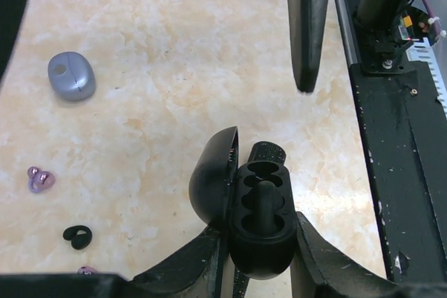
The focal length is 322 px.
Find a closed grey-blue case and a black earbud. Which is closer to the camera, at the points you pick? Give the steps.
Closed grey-blue case: at (71, 74), depth: about 36.9 cm
Black earbud: at (76, 236), depth: about 31.3 cm
Depths: 31.3 < 36.9
Closer: black earbud
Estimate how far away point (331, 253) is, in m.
0.093
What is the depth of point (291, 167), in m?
0.377
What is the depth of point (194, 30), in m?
0.449
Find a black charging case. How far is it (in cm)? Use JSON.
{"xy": [262, 211], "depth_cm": 10.7}
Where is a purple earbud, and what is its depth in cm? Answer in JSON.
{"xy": [40, 179], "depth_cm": 32.9}
